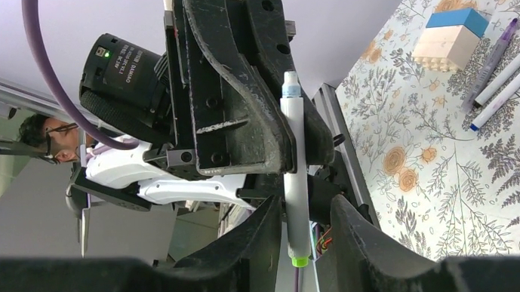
1. A box must be placed so both the green cap at (300,262) and the blue-and-beige block at (456,27) are to its left in the image. Which one should it sit just beside, the blue-and-beige block at (456,27) or the green cap at (300,262)?
A: the blue-and-beige block
B: the green cap
A: the blue-and-beige block
2. Which side of the blue-and-beige block at (456,27) needs a block so the green cap at (300,262) can't slide sideways into it, right or left, from the camera's view?
A: right
B: left
B: left
3. Moving straight at a fixed speed, which of the blue-and-beige block at (456,27) or the green cap at (300,262) would take the camera fewer seconds to touch?
A: the green cap
B: the blue-and-beige block
A: the green cap
4. If the blue-and-beige block at (456,27) were moved to exactly where the green cap at (300,262) is, would it look bigger in the photo?
A: no
B: yes
B: yes
